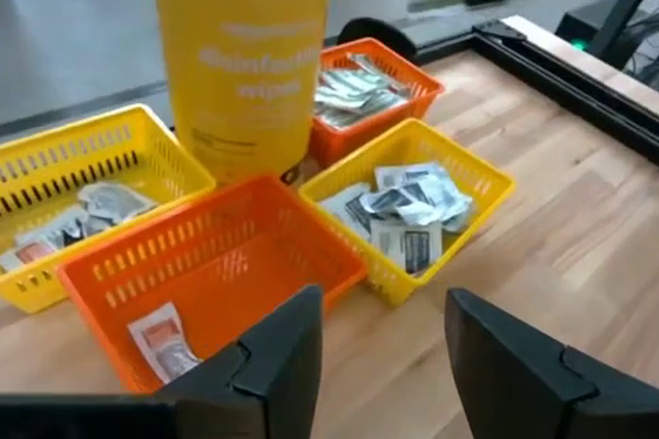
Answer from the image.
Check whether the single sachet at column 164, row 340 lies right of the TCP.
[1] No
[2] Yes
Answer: 1
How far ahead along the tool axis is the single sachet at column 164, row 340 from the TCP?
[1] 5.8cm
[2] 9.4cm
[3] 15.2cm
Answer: 3
